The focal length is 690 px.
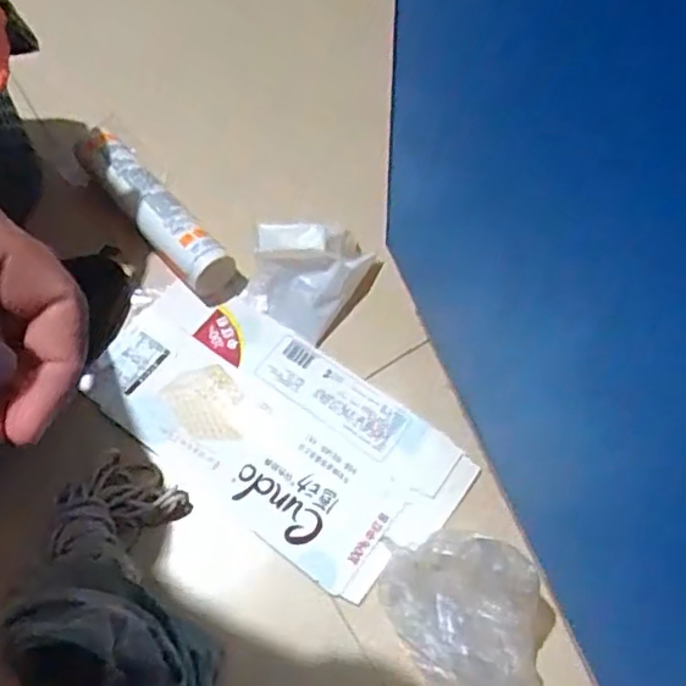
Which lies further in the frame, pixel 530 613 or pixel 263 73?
pixel 263 73

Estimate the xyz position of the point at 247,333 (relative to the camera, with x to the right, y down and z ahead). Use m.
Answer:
(-0.092, -0.009, 0.664)

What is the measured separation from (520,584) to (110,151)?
1.803ft

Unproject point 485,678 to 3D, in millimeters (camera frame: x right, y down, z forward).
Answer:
(98, 230, 476)

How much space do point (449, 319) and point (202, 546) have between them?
0.28 m

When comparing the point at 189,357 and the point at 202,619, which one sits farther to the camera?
the point at 189,357

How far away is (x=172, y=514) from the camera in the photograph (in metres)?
0.58

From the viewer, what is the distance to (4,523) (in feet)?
1.93

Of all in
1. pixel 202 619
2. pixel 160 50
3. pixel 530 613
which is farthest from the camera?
pixel 160 50

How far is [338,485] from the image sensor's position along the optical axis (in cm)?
59.4

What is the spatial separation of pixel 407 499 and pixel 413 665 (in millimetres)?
129

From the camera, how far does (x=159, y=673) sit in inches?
18.63

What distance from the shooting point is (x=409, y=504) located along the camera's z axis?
0.58 metres

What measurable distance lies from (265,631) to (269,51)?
1.597 ft

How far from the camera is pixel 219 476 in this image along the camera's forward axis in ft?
1.94

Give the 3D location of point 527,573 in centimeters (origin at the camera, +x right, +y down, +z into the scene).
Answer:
(13.2, 16.4, 49.4)

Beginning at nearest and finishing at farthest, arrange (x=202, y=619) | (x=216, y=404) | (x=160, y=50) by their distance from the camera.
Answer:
(x=202, y=619)
(x=216, y=404)
(x=160, y=50)

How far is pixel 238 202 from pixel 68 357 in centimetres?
62.5

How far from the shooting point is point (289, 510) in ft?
1.92

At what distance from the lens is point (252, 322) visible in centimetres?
66.7

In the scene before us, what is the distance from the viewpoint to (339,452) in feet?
1.99

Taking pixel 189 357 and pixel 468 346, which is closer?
pixel 468 346

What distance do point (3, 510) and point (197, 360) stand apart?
209 millimetres
